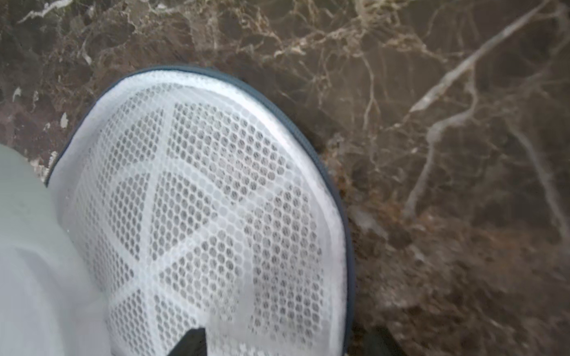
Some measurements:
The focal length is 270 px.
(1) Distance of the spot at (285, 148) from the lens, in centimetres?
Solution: about 10.4 cm
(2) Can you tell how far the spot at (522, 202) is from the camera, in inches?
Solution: about 3.4 in
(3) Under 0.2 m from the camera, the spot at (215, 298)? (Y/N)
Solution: Y
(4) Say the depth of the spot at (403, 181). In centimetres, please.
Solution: about 10.0 cm
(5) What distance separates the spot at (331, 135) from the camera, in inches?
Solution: about 4.3 in
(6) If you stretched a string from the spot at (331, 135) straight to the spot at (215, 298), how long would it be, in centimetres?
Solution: about 8.1 cm
